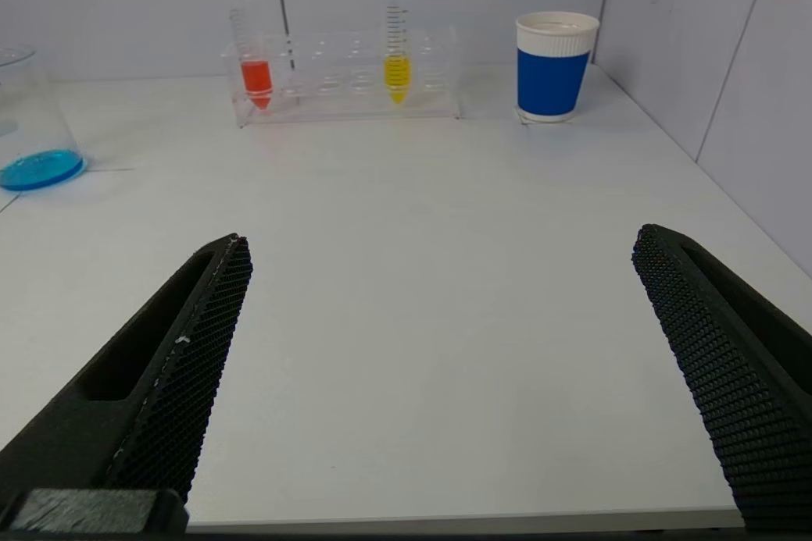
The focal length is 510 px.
1. Depth of the blue cup at column 557, row 34 from the viewer?
45.5 cm
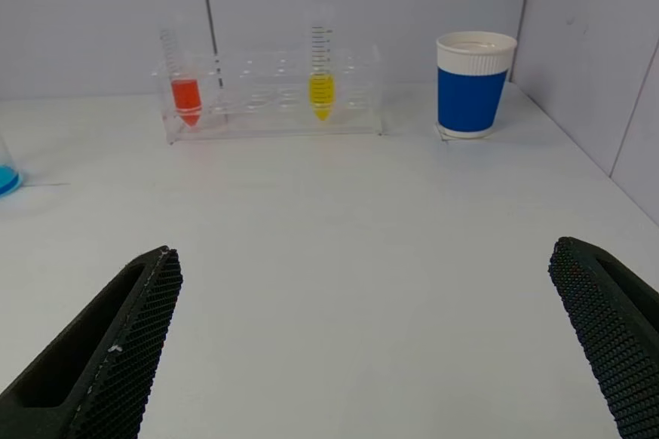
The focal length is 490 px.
2. Depth of the blue cup at column 476, row 53 from the viewer?
45.5 cm
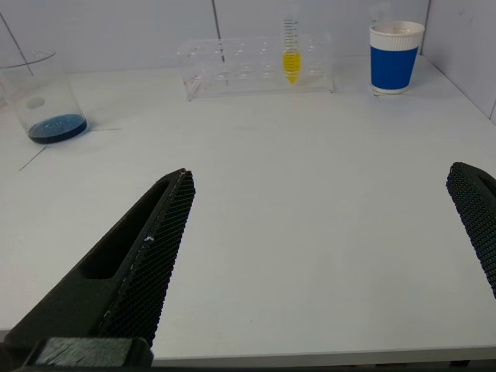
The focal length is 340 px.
3. Depth of the blue cup from the viewer?
45.5 cm
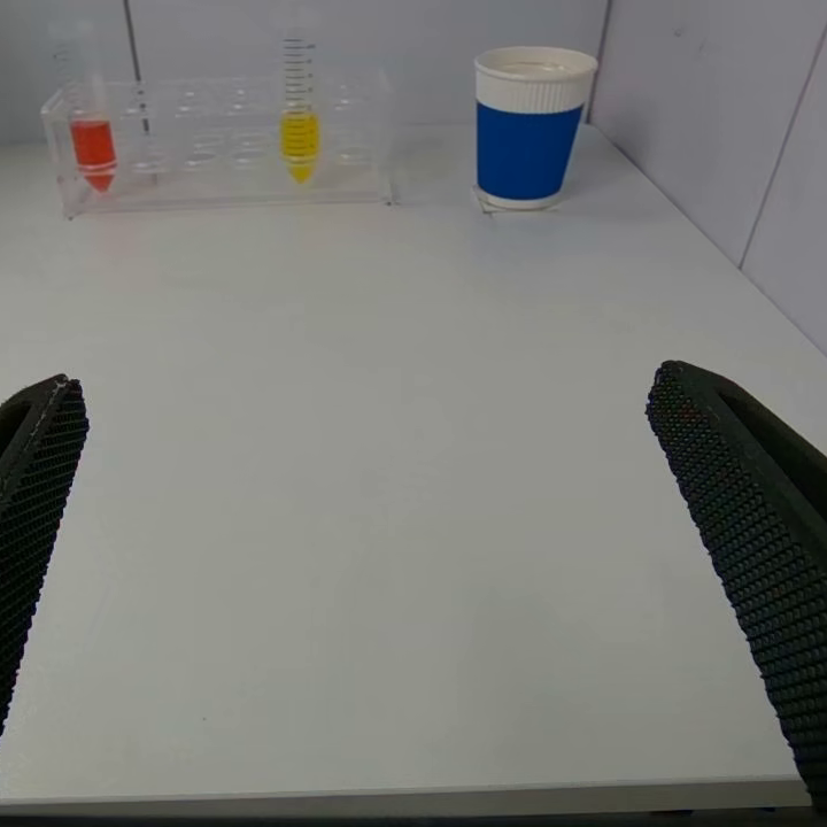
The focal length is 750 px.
4. Depth of the blue cup at column 531, row 76 from the viewer?
50.1 cm
